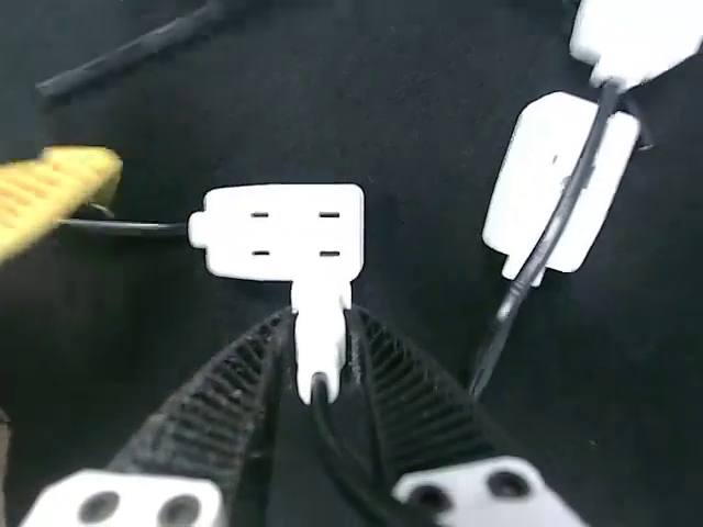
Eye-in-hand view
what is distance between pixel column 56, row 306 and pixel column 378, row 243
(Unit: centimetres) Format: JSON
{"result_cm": 11.8}
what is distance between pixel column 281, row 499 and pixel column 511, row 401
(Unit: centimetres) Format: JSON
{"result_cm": 9.3}
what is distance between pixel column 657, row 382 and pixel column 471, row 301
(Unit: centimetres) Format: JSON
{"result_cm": 7.2}
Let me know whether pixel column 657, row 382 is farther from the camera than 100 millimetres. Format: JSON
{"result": true}
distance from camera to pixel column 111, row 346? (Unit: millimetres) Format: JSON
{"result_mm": 182}
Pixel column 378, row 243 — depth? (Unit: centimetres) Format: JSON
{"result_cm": 17.4}
